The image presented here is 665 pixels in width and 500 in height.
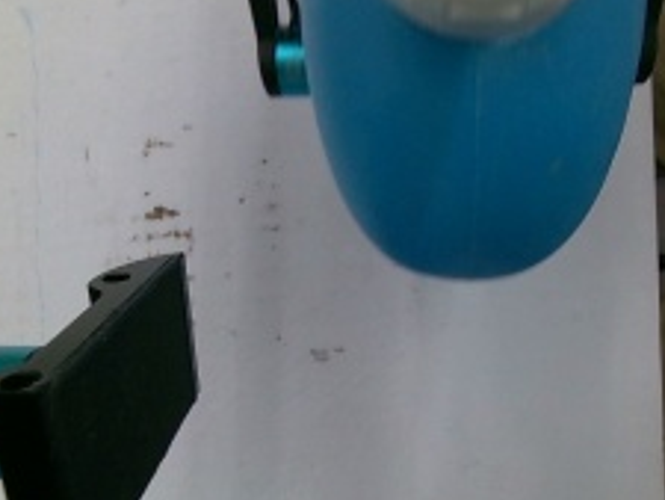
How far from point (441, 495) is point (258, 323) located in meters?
0.119

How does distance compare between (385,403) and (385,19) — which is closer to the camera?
(385,19)

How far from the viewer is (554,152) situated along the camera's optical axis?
0.089m

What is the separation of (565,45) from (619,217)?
0.233 m

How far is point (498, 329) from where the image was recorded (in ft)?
0.971

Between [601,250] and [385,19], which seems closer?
[385,19]

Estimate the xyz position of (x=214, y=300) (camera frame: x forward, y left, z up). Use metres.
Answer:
(0.312, 0.056, -0.024)

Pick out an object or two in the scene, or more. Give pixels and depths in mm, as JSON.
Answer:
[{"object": "bottle", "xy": [468, 113], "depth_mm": 86}]

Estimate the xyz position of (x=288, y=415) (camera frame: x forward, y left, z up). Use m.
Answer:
(0.306, 0.020, -0.079)

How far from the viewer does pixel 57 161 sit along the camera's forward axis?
12.76 inches

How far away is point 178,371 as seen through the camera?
0.106 m

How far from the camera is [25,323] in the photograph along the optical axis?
1.059 ft

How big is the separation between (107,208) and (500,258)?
0.851ft

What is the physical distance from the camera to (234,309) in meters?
0.311

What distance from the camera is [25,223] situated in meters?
0.325

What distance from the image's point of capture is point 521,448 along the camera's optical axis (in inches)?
11.51

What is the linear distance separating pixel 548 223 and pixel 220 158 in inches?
9.40

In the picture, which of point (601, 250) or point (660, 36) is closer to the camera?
point (601, 250)
